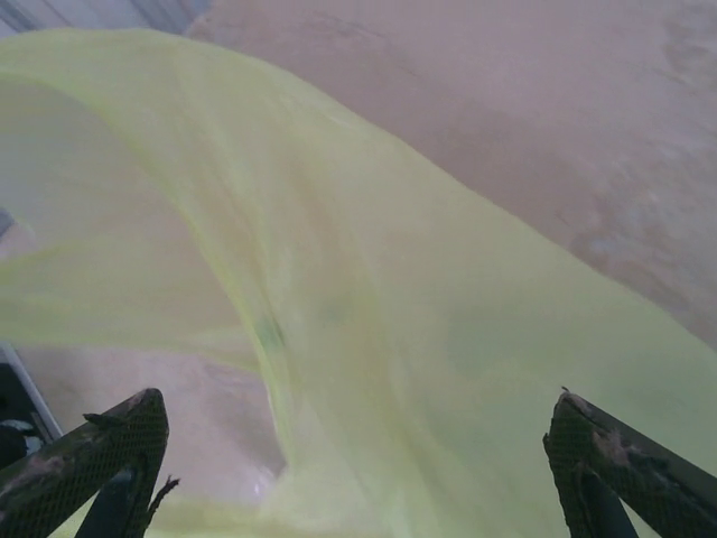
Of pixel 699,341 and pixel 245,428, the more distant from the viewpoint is pixel 245,428.
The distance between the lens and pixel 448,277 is 313 mm.
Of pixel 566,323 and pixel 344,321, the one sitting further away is pixel 344,321.
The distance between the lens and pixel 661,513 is 61 mm.
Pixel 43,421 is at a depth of 379 mm.
